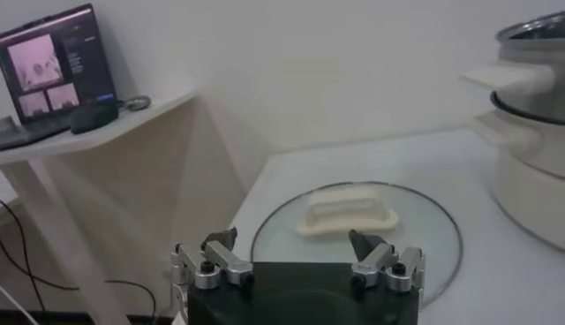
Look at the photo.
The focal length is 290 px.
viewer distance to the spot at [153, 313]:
1.206 metres.
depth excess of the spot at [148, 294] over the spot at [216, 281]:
1.009 metres.
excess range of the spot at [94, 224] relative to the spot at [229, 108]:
0.306 metres.
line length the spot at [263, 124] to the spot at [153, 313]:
0.989 metres.
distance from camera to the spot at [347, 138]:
0.714 metres.
